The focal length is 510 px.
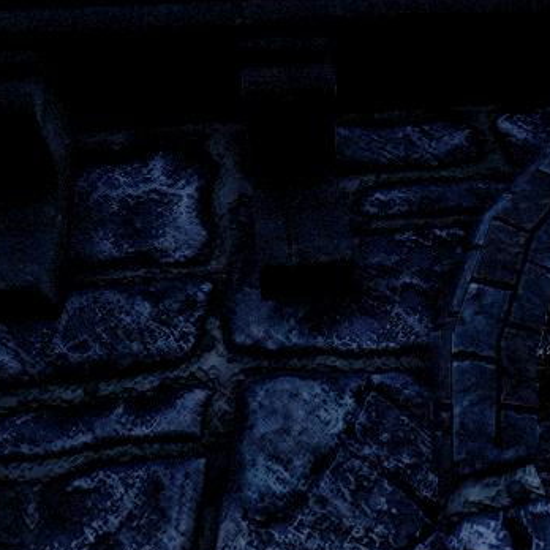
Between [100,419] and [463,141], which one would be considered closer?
[100,419]

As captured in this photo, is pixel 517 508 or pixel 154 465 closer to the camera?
pixel 517 508

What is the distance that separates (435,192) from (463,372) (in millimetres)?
768

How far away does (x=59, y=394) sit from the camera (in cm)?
166

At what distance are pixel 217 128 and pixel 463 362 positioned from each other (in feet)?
4.45

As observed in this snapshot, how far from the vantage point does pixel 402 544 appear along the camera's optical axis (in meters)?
1.40

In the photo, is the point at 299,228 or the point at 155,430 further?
the point at 299,228

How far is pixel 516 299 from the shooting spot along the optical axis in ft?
5.45

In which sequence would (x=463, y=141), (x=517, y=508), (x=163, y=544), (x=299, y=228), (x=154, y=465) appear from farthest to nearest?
(x=463, y=141)
(x=299, y=228)
(x=154, y=465)
(x=163, y=544)
(x=517, y=508)

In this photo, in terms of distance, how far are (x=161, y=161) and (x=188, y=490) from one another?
126cm

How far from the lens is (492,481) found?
4.57 ft

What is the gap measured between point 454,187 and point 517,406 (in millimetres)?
904

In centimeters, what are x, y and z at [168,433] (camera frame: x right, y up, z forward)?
(-33, -50, 158)

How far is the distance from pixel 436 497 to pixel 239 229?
3.77 ft

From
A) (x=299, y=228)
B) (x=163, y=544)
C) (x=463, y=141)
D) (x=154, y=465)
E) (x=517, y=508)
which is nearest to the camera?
(x=517, y=508)

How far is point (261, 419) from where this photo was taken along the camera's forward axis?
1.59m

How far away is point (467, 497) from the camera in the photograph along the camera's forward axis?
138cm

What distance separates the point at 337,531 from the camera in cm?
142

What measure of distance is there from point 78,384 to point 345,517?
95cm

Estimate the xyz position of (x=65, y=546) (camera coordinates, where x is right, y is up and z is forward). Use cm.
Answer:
(-60, -78, 144)

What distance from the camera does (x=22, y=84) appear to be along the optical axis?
180cm

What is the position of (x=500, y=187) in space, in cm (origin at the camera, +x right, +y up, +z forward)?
(90, 34, 199)

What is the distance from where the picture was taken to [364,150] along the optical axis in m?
2.10
